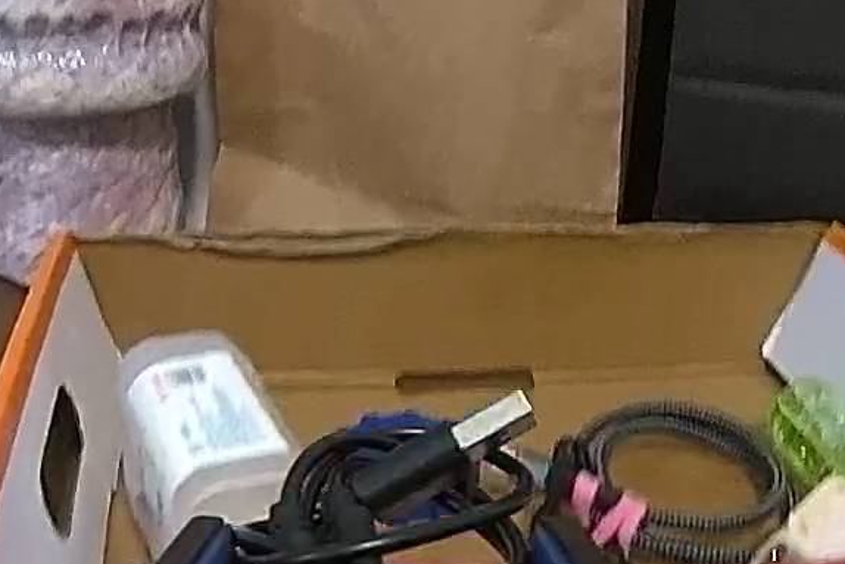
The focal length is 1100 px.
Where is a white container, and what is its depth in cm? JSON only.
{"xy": [209, 443], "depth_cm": 28.9}
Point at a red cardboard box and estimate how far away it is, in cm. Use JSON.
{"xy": [348, 323], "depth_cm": 44.9}
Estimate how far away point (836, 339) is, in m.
0.437
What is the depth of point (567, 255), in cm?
44.9
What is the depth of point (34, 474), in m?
0.294
